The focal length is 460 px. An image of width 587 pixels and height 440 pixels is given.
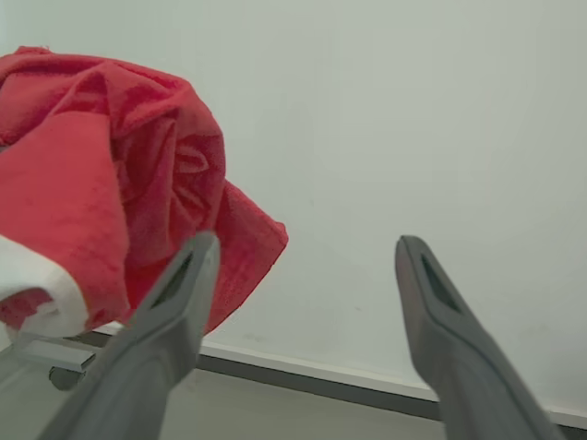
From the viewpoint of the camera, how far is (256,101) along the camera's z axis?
70.8cm

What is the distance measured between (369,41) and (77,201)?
54.2 centimetres

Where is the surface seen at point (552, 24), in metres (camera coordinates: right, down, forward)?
(0.310, -0.235, 0.522)

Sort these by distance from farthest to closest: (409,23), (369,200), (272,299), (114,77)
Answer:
(272,299)
(369,200)
(409,23)
(114,77)

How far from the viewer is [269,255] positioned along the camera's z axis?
0.275 metres

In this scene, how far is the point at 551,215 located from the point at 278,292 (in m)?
0.456

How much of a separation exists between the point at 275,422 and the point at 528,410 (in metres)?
0.807

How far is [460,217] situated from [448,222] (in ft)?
0.062

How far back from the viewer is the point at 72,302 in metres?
0.147

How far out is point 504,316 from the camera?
2.172 ft

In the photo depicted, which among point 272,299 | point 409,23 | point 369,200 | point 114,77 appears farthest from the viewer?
point 272,299

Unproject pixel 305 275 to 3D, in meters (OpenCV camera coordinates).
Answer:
(0.020, 0.096, 0.776)

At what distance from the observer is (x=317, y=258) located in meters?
0.755

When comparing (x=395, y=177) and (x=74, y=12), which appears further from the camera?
(x=74, y=12)

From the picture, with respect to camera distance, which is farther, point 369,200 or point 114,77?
point 369,200

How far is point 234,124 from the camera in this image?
733 mm

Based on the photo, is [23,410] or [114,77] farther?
[23,410]

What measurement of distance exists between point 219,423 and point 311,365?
19.1 centimetres

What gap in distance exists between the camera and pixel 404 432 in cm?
75.0

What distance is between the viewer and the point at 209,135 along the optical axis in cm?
22.0

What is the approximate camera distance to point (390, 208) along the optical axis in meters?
0.677

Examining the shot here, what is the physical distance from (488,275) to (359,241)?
0.654ft

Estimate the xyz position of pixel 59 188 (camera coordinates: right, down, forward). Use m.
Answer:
(-0.082, -0.011, 0.161)
